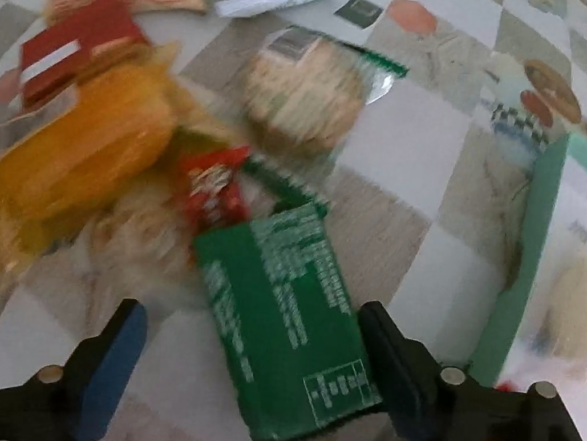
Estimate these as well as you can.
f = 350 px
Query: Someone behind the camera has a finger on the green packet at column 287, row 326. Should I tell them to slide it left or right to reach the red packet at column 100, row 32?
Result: Left.
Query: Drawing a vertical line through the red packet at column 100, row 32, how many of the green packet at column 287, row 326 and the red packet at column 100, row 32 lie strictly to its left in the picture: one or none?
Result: None.
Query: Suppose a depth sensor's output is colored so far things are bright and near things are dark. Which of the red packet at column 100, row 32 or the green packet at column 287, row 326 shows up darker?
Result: The green packet.
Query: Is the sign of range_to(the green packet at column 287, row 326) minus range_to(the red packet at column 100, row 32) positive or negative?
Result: Negative.
